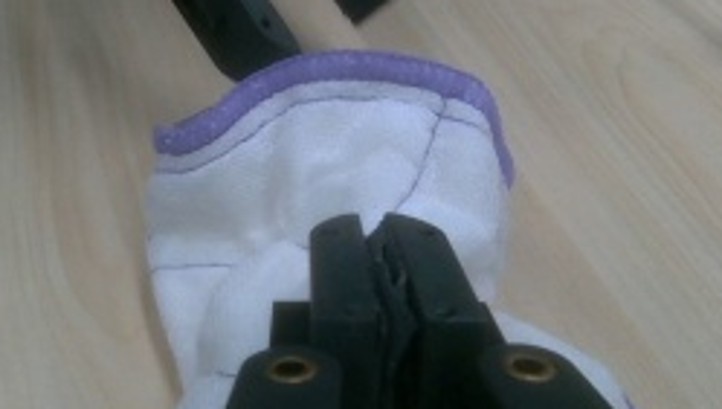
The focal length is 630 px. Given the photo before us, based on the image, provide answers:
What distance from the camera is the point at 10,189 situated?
0.621ft

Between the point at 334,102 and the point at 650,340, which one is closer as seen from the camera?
the point at 334,102

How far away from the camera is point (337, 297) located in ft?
0.26

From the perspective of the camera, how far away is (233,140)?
0.14 meters

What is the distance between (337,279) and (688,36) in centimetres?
21.7

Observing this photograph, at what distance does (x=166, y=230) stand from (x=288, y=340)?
87mm

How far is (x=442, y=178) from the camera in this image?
0.13 meters

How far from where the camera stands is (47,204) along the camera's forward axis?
186 mm

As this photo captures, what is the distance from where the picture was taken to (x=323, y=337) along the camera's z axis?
7.5 cm

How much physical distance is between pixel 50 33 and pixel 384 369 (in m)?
0.21

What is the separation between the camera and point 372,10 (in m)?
0.20

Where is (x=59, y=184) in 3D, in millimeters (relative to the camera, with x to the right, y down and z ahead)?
(-95, -6, 191)

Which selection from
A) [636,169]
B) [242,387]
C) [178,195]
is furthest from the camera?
[636,169]

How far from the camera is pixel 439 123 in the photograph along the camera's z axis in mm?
132

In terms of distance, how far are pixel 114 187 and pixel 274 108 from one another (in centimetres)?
8.2

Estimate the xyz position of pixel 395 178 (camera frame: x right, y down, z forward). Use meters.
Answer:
(0.007, -0.005, 0.126)

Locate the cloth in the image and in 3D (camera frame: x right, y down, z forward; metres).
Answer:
(337,152), at (-0.005, -0.011, 0.130)

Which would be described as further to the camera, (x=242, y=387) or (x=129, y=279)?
(x=129, y=279)
